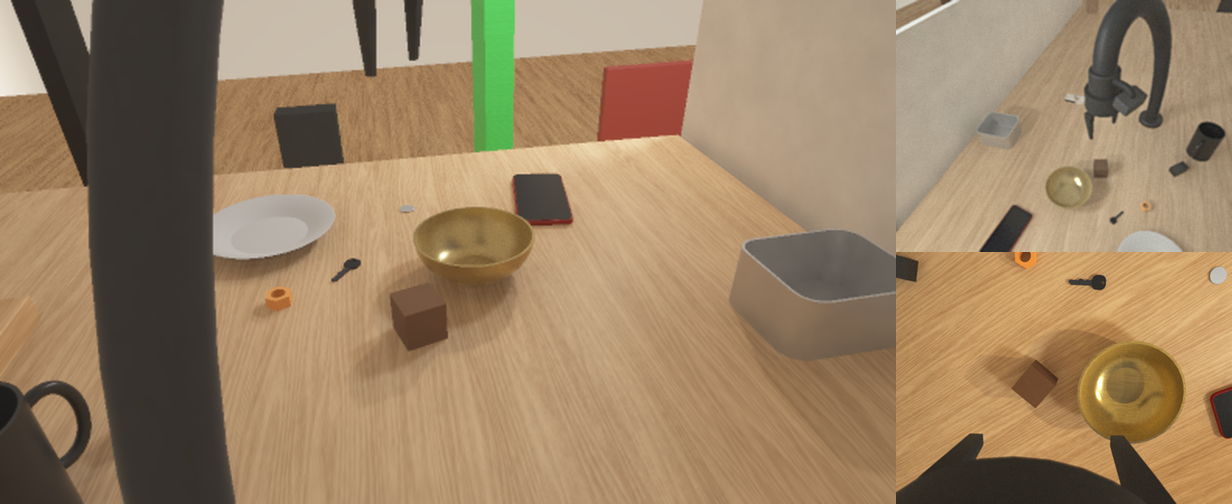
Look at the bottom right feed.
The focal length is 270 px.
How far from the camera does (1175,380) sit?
351 mm

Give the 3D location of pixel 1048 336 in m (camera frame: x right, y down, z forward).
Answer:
(-0.023, -0.060, 0.381)

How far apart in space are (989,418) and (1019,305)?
0.179 meters

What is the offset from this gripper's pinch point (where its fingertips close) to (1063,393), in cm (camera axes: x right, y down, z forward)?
(0.8, -0.9, 25.8)

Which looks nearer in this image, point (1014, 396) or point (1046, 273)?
point (1046, 273)

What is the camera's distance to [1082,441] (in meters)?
0.415

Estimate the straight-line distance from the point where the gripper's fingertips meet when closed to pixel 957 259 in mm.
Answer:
326

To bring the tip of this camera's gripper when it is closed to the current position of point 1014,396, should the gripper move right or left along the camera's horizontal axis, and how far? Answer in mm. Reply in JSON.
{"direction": "left", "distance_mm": 67}

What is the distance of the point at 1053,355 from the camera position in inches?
15.23

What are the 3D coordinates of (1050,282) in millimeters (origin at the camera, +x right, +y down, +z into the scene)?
(-18, -131, 364)

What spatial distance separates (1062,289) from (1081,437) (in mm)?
222

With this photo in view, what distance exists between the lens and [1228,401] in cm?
37.9

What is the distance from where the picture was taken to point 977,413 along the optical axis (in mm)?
415

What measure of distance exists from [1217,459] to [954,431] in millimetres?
413

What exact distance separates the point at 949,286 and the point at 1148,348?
286mm

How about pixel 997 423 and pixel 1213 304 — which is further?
pixel 997 423

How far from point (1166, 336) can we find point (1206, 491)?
0.258 m

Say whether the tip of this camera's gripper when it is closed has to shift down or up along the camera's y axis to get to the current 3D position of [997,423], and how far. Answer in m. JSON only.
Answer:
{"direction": "down", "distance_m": 0.039}

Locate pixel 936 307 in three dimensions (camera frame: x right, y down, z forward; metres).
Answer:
(-0.183, -0.101, 0.381)

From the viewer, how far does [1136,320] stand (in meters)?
0.369

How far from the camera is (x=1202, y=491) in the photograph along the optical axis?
0.423m

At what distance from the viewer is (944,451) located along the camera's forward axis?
43.4cm

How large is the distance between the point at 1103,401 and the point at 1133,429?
0.190ft

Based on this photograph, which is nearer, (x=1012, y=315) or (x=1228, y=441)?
(x=1012, y=315)

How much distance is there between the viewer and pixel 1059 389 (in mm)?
398
